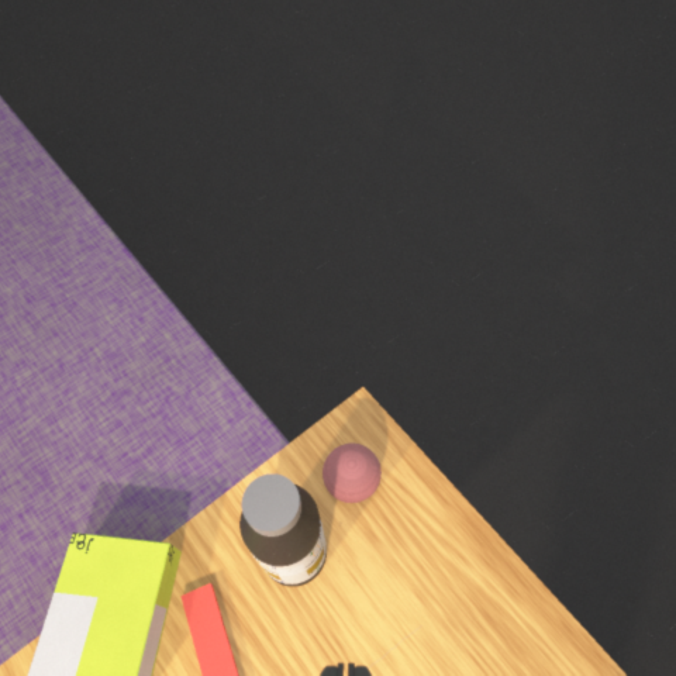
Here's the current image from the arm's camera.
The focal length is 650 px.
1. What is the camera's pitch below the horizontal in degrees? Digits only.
62
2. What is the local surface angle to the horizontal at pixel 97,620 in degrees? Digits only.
0
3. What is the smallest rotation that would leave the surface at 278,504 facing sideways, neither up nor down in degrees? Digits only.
90
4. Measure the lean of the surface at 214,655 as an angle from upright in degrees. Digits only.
90
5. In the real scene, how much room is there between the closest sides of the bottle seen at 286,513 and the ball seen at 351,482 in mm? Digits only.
22
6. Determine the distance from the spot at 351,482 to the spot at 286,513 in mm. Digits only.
120
